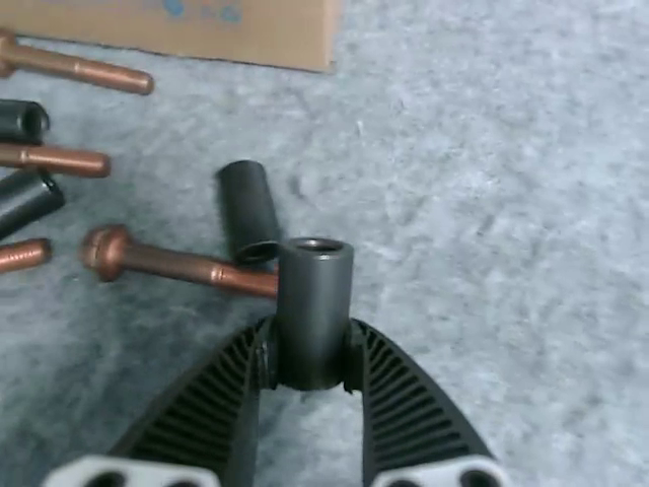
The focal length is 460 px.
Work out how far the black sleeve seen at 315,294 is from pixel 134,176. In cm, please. 10.7 centimetres
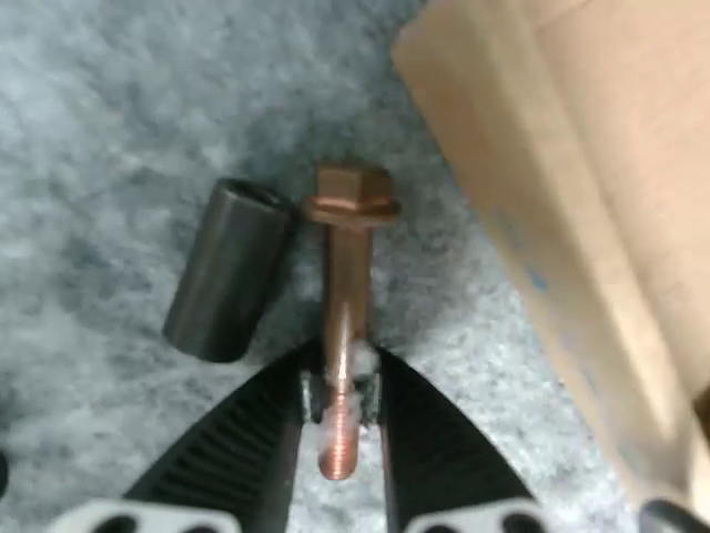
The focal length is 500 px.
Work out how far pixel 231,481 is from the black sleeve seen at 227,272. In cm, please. 3.6 centimetres
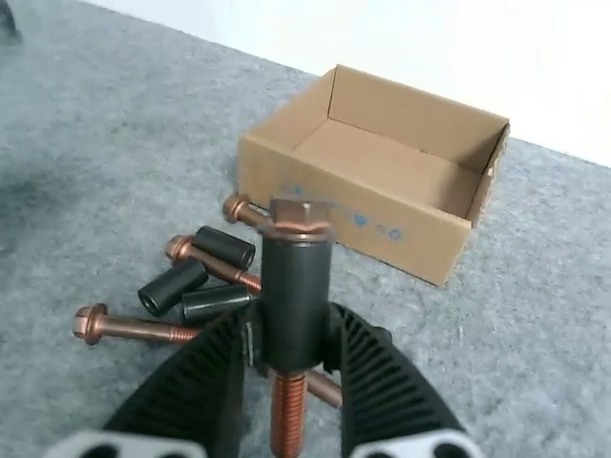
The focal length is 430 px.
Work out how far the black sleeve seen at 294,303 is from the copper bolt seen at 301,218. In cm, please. 2.4 centimetres
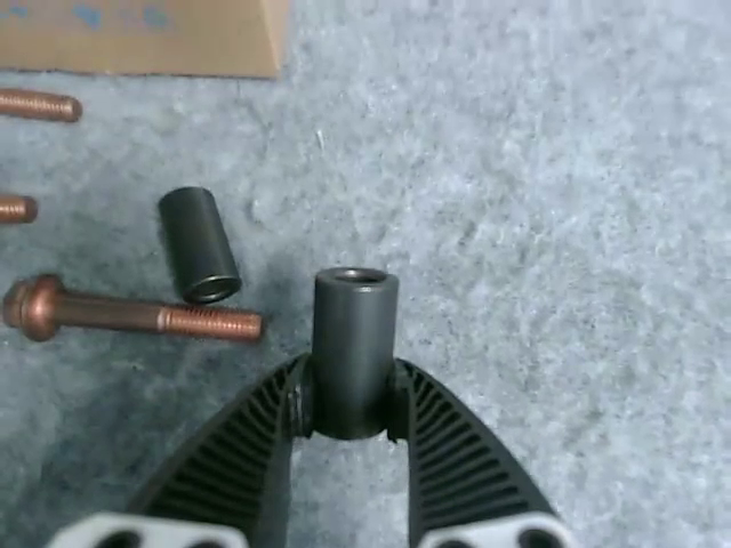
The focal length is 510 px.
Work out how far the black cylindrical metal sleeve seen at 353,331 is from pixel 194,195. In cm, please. 8.3 centimetres
